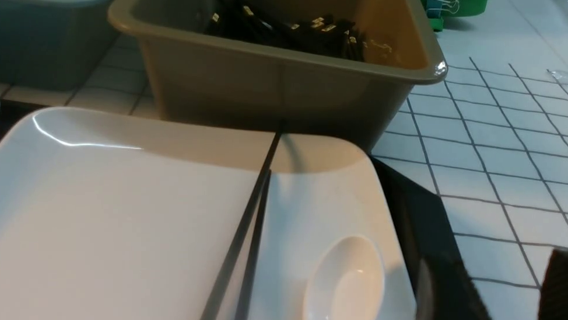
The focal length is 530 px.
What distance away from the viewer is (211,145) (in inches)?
14.71

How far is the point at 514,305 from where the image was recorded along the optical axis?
31.4 cm

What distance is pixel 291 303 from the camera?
11.22 inches

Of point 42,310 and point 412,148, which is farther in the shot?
point 412,148

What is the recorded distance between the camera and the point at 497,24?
2.390ft

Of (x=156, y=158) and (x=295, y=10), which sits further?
(x=295, y=10)

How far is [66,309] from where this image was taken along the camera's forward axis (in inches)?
10.42

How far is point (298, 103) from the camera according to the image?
37.2 cm

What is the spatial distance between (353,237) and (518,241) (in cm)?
13.2

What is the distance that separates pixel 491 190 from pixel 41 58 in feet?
1.167

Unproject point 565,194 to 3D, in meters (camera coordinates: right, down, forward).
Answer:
(0.226, 0.027, 0.416)

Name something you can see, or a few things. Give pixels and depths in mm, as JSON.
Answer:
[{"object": "white glossy soup spoon", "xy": [343, 284], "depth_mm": 299}, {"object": "thin black chopsticks", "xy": [245, 225], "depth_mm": 323}, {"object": "black plastic tray", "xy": [416, 208], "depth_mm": 332}, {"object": "large white rounded-square plate", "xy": [102, 225], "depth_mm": 312}]

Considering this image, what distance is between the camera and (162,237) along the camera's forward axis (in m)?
0.310

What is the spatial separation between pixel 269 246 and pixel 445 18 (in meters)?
0.528

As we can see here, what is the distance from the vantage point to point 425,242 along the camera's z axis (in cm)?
30.5

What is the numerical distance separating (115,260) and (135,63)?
0.782 feet

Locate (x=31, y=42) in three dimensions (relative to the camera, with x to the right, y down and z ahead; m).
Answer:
(-0.180, -0.084, 0.388)

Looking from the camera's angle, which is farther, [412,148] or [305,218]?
[412,148]
